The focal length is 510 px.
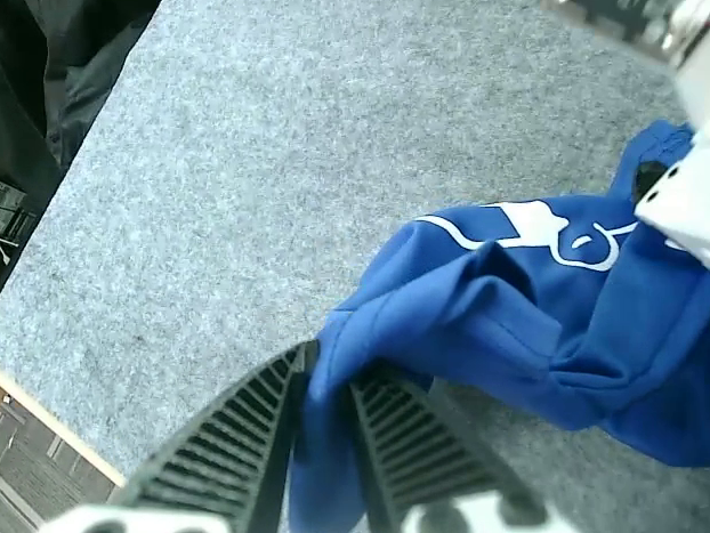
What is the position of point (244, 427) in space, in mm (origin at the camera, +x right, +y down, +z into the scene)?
(-21, 31, 99)

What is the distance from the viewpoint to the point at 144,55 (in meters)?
0.439

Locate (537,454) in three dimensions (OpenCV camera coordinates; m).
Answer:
(0.084, 0.087, 0.240)

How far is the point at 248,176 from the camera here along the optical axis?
1.174ft

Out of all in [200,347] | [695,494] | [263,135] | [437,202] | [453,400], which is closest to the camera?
[695,494]

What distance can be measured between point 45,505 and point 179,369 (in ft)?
4.182

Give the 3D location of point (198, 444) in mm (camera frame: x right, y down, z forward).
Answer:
(-28, 32, 93)

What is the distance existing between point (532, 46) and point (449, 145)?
7.5 centimetres

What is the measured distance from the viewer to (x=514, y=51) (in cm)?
30.6

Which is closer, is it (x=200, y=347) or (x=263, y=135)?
(x=200, y=347)

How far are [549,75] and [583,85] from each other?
2.0 centimetres

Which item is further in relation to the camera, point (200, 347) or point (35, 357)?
point (35, 357)

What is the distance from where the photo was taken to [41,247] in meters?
0.421

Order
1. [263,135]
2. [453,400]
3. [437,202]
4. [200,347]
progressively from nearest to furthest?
[453,400] → [437,202] → [200,347] → [263,135]

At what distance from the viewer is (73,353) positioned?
372mm

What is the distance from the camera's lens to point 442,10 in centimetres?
33.5

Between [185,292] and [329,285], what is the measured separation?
0.353 ft

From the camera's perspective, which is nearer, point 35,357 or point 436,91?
point 436,91

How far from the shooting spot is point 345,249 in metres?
0.312

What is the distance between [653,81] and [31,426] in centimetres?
159.8

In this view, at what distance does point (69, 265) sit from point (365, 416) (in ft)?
1.224

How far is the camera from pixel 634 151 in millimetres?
240

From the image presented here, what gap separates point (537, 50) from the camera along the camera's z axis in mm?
300
